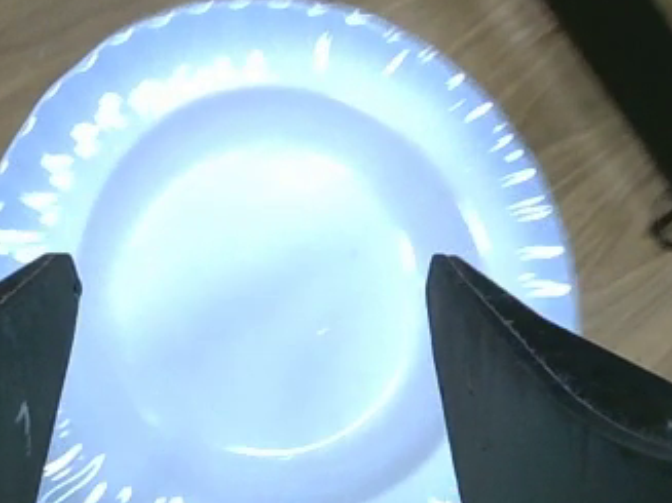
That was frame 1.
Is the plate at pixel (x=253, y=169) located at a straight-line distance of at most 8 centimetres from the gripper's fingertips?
no
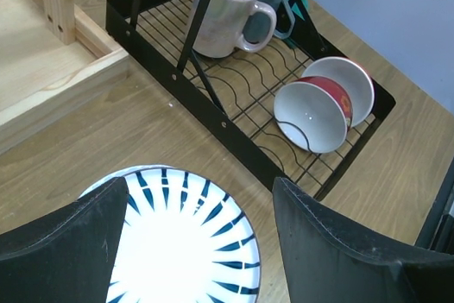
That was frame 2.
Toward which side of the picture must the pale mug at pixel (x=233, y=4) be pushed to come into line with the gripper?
left
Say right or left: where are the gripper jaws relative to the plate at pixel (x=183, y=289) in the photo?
right
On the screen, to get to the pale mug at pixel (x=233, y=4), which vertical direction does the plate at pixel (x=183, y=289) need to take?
up
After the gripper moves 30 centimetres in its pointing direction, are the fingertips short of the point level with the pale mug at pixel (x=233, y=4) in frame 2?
yes
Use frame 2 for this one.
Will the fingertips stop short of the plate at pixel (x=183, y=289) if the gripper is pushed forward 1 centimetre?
yes
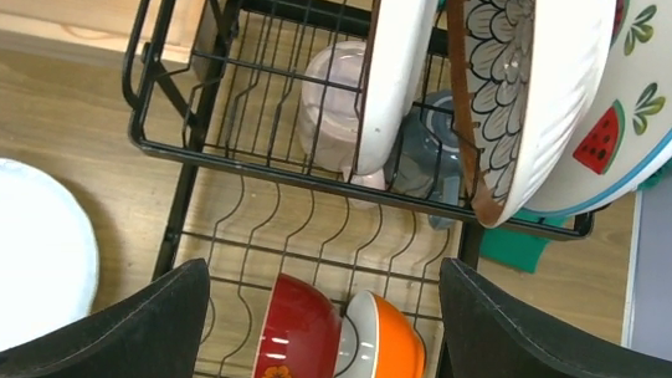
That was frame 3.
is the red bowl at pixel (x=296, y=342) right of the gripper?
no
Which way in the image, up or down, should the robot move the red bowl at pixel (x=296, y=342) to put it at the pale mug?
up
